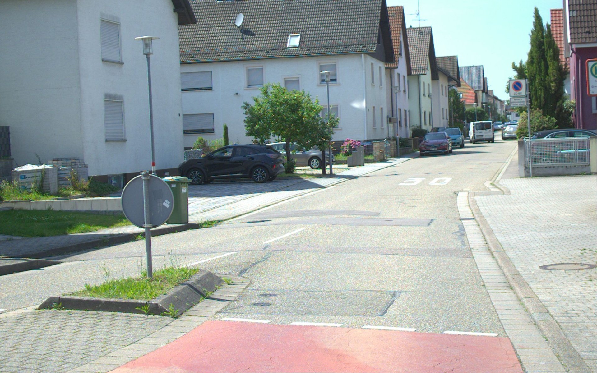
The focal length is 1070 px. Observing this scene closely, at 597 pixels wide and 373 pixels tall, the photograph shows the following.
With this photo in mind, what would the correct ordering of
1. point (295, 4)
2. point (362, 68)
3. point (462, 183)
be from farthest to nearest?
point (295, 4), point (362, 68), point (462, 183)

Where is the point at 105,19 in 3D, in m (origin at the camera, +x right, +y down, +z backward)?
(-6.66, -5.66, -37.19)

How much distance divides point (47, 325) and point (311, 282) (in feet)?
13.4

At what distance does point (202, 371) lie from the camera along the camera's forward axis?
799 centimetres

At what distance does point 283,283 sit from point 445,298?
2.15m

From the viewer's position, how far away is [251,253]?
16.8 meters

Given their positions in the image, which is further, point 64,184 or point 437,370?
point 64,184

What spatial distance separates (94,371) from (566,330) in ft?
14.1

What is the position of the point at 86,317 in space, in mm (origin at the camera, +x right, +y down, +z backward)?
(-2046, 1312, -10405)

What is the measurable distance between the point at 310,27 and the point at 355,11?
10.4 ft

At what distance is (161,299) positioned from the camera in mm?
10793

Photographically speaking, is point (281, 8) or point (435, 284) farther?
point (281, 8)

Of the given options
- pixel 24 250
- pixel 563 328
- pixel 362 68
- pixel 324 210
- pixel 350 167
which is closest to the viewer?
pixel 563 328

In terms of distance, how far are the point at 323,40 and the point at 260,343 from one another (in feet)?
199

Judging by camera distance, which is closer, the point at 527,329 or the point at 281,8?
the point at 527,329

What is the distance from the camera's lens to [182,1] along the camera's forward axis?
44839 millimetres

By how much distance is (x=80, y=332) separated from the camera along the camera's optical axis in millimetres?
9601

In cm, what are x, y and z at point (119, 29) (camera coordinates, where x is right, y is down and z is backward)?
(-638, -550, -3847)

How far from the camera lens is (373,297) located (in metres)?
12.0

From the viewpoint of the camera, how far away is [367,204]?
28152mm

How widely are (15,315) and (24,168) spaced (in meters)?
22.9

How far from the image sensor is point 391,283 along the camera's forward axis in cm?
1305

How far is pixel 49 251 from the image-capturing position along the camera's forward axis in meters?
18.6
